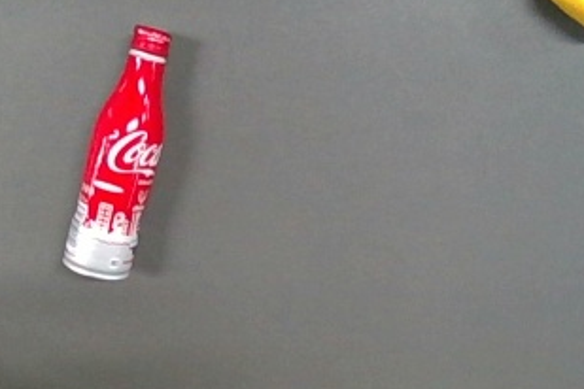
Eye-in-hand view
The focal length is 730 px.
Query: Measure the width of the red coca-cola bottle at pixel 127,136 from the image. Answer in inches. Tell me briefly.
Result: I'd put it at 2.0 inches.
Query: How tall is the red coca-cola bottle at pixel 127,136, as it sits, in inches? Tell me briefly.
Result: Its top is 2.0 inches up.
